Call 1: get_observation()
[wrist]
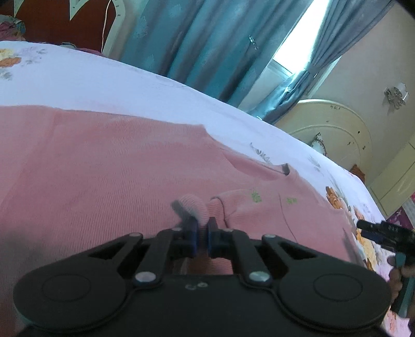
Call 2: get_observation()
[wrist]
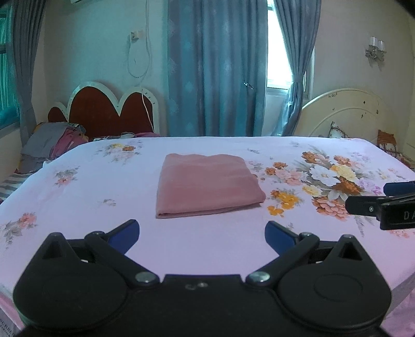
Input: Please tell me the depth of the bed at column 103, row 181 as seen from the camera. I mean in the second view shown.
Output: 49.8 cm
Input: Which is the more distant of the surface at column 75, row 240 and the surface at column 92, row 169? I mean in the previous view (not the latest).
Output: The surface at column 92, row 169
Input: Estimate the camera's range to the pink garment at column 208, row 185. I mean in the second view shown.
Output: 47.5 cm
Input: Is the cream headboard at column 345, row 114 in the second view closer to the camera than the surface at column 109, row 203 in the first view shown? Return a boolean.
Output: False
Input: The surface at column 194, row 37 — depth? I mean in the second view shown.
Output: 130.0 cm
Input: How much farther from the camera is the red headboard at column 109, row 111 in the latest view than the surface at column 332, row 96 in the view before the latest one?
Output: 37.4 cm
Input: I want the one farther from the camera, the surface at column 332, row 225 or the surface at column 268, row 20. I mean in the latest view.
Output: The surface at column 268, row 20
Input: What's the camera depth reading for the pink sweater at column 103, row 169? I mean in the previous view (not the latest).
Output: 14.5 cm
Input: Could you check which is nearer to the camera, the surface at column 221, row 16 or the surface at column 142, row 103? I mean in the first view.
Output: The surface at column 142, row 103
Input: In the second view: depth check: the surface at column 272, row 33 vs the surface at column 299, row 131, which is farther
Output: The surface at column 299, row 131
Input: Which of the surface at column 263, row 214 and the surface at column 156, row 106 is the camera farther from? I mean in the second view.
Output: The surface at column 156, row 106
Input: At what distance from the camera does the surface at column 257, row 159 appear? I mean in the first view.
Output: 30.5 cm
